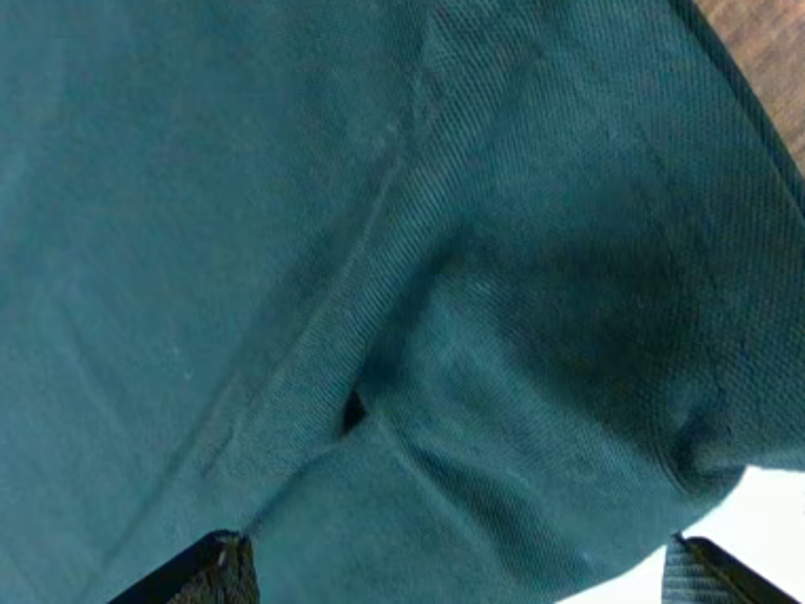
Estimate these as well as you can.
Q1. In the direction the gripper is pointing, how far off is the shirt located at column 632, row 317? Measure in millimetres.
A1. 36mm

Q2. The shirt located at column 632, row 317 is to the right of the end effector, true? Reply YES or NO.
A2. YES

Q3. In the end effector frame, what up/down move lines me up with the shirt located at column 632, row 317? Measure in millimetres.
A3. Up: 21mm

